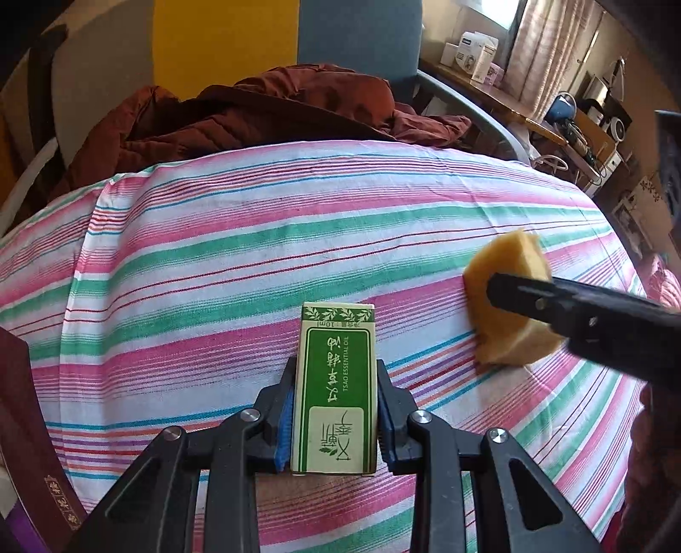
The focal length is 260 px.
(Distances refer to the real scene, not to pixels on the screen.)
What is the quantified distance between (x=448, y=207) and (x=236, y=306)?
0.608 ft

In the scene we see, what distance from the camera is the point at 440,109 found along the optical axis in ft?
2.87

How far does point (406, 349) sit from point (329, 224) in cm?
9.4

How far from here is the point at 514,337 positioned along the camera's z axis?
11.6cm

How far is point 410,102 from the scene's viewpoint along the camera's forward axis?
0.65 metres

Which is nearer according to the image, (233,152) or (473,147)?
(233,152)

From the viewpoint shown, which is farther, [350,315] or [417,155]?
[417,155]

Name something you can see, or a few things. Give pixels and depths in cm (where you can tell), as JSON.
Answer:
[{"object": "yellow sponge", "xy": [500, 333], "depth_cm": 12.8}, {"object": "maroon book", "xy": [30, 447]}, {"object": "striped bedsheet", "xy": [213, 255], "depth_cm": 14.7}, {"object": "dark red jacket", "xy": [256, 115], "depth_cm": 25.4}, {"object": "grey armrest", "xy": [468, 102], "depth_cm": 47.9}, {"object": "cluttered wooden desk", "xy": [509, 102]}]

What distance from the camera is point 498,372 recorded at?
0.456ft

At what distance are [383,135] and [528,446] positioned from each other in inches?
13.23

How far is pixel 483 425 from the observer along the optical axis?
121mm

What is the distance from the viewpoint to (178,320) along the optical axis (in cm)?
12.4

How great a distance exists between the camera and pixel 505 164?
0.29 metres

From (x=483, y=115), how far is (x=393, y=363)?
65.5 cm

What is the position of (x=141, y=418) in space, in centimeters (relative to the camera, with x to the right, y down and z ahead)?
(-9.8, 6.2, 9.5)

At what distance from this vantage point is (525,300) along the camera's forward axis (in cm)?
9.9

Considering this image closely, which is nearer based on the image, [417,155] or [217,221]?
[217,221]

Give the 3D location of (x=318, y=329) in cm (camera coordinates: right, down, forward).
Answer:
(-0.7, 1.3, 10.6)
